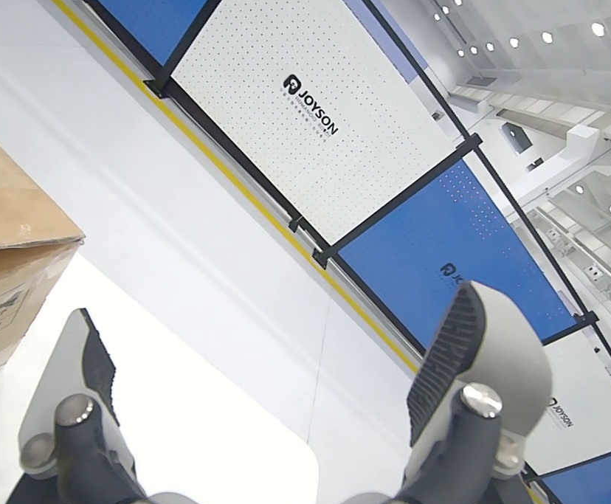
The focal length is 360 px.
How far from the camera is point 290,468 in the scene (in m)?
0.40

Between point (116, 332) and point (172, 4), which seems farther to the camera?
point (172, 4)

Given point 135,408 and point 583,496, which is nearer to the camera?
point 135,408

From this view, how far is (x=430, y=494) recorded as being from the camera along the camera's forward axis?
0.202 ft

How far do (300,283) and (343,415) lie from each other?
2.424ft

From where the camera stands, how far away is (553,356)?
2512 millimetres

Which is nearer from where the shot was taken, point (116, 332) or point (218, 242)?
point (116, 332)

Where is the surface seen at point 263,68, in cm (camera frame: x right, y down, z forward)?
(-22.0, -89.9, 179.2)

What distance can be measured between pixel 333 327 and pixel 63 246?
6.266 ft

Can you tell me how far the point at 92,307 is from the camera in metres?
0.33

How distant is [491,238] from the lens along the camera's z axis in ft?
7.32

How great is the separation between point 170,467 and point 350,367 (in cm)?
170.2

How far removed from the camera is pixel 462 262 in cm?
233.8

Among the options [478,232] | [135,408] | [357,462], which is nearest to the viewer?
[135,408]

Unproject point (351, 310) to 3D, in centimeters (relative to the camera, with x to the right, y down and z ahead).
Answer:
(28.6, 41.2, 233.2)

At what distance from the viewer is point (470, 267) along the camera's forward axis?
2340 millimetres

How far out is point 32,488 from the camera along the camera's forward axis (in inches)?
2.82

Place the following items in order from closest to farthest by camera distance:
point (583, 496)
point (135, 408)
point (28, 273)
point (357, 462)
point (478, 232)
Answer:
1. point (28, 273)
2. point (135, 408)
3. point (357, 462)
4. point (478, 232)
5. point (583, 496)

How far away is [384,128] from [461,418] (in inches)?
74.64

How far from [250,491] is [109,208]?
1247 mm

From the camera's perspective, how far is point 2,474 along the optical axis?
0.711ft

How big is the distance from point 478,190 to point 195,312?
174.0 cm

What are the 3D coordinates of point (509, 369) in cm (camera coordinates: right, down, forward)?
(4.8, 2.9, 8.4)
